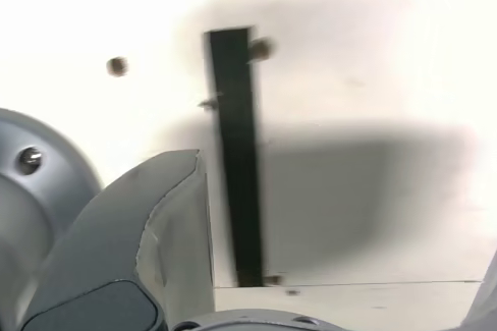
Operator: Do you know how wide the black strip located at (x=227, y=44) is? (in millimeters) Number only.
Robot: 16
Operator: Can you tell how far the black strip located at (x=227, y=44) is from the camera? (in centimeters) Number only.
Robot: 16.8
